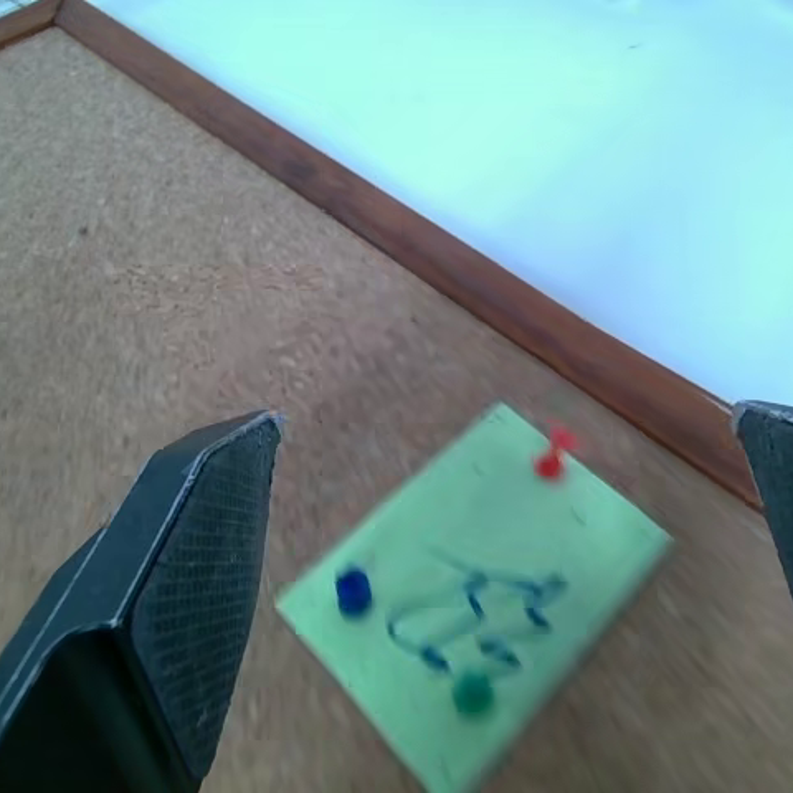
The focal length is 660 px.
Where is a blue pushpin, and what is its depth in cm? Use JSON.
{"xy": [354, 588], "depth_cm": 14.7}
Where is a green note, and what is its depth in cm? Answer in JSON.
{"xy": [474, 608], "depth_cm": 14.6}
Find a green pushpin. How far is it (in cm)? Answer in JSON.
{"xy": [471, 693], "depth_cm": 13.7}
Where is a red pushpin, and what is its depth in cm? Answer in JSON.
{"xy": [555, 450], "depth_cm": 16.7}
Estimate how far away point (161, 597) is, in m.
0.064
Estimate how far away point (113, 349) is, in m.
0.182
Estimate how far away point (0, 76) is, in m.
0.249
